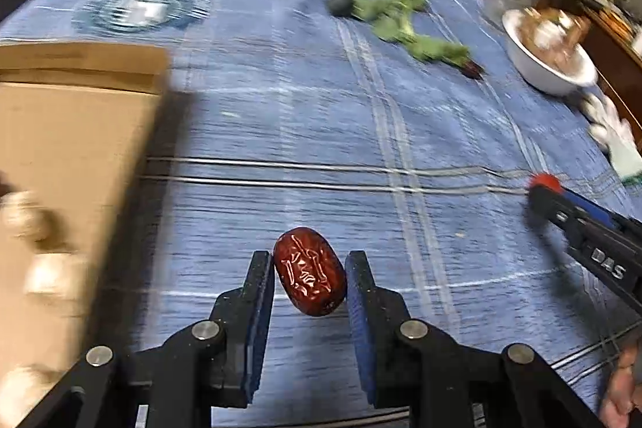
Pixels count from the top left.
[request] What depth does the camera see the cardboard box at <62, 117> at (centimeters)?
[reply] 21.2
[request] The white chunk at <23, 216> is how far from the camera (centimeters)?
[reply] 13.5
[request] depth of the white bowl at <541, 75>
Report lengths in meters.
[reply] 0.362
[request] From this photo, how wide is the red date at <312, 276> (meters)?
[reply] 0.021
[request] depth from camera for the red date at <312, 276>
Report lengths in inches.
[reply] 4.6
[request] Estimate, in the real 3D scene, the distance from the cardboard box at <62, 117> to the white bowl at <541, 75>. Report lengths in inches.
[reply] 19.5
